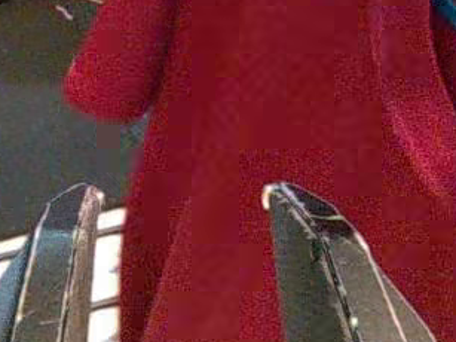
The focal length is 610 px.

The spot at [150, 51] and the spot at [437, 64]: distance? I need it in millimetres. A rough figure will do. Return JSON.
{"answer_mm": 194}
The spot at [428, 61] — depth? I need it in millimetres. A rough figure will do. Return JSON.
{"answer_mm": 239}
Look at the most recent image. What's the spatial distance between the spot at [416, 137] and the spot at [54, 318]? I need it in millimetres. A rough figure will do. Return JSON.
{"answer_mm": 197}
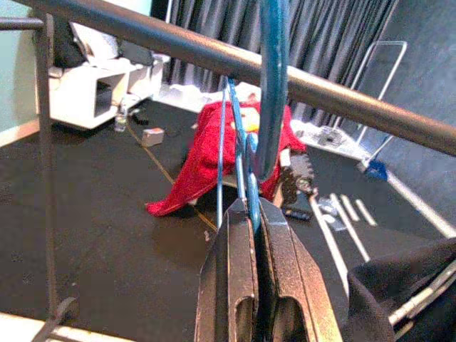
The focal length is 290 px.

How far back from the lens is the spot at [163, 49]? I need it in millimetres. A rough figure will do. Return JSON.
{"answer_mm": 172}
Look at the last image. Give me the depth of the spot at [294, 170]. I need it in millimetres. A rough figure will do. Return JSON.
{"answer_mm": 1165}
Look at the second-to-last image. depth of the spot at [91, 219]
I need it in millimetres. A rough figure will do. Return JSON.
{"answer_mm": 99}
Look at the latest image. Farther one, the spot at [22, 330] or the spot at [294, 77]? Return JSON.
{"answer": "spot at [22, 330]"}
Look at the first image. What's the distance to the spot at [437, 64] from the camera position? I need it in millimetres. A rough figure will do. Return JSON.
{"answer_mm": 252}
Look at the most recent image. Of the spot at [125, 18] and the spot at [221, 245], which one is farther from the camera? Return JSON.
{"answer": "spot at [125, 18]"}
